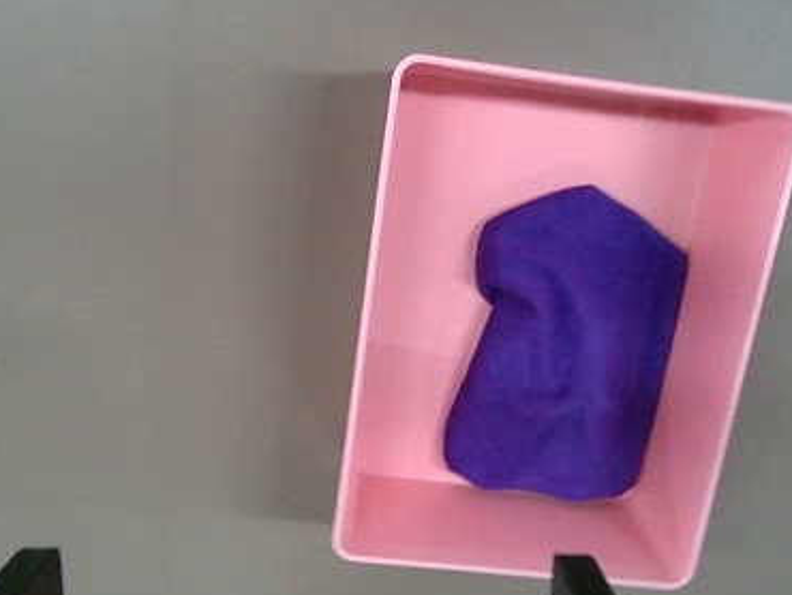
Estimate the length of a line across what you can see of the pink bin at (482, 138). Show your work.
Real span ≈ 25.7 cm
Edges: (364, 304), (748, 356)
Span in the image = √((748 - 364)² + (356 - 304)²) = 388 px
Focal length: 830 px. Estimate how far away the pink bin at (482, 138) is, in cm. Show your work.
Distance = focal length × real span / span in the image = 830 × 25.7 / 388 = 55.0 cm
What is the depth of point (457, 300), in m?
0.604
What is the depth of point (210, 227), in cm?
58.4
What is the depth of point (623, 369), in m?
0.596
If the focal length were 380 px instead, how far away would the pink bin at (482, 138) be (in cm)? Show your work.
Distance = focal length × real span / span in the image = 380 × 25.7 / 388 = 25.2 cm
